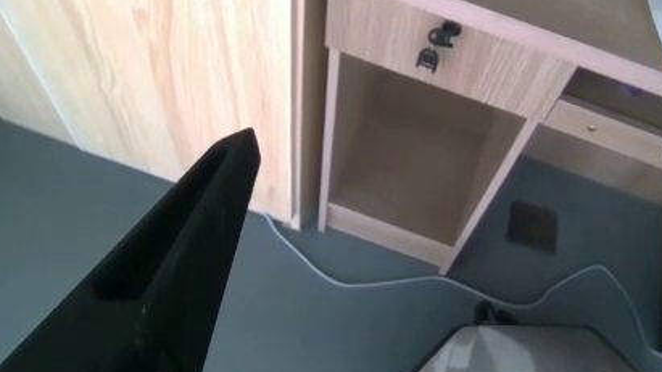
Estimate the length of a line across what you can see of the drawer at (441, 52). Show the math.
Real span ≈ 27.1 cm
Edge pixels: (327, 12), (559, 94)
Span in the image = √((559 - 327)² + (94 - 12)²) = 246 px
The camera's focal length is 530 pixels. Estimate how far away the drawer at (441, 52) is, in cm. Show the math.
Distance = focal length × real span / span in the image = 530 × 27.1 / 246 = 58.4 cm
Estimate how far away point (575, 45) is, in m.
0.512
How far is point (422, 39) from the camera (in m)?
0.564
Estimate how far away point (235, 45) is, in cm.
63.8
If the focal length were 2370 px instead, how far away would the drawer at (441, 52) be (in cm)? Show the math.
Distance = focal length × real span / span in the image = 2370 × 27.1 / 246 = 261.1 cm
